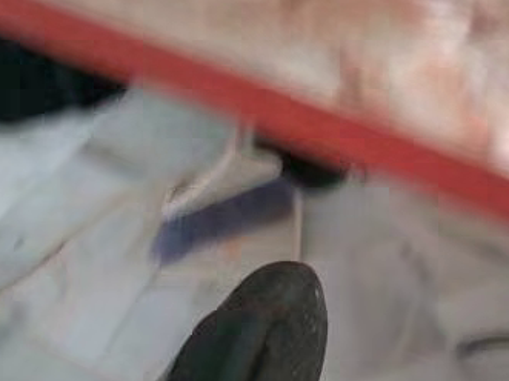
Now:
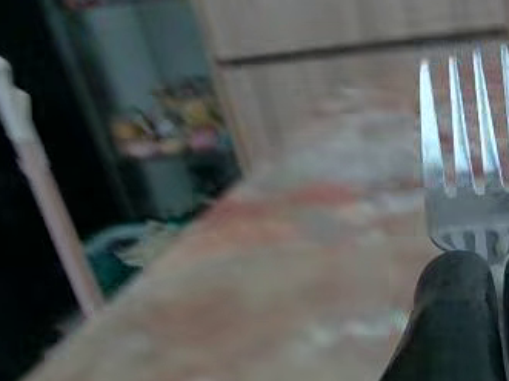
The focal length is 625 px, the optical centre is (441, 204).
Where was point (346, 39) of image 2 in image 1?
out of view
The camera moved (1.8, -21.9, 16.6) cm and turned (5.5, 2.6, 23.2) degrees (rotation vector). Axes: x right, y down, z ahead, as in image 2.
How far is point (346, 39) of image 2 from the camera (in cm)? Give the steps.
Same point in image 1: out of view, so can't triangulate
Depth ≈ 115.1 cm
